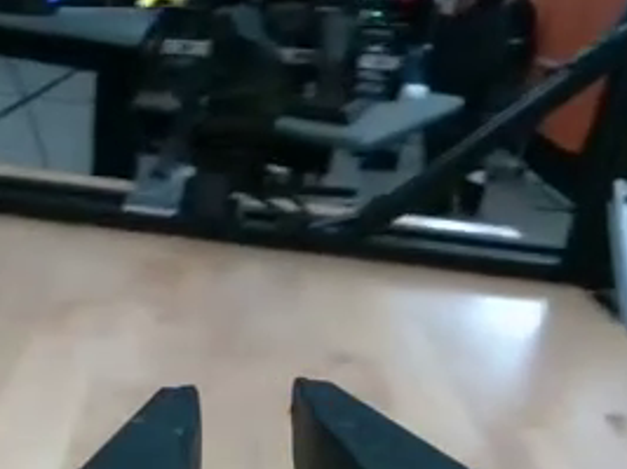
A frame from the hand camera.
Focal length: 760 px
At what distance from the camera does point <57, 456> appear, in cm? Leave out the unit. 37.6
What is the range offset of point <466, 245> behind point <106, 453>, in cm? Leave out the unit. 75.4
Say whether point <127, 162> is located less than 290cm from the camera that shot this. yes
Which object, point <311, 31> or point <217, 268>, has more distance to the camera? point <217, 268>
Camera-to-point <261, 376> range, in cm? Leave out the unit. 50.8
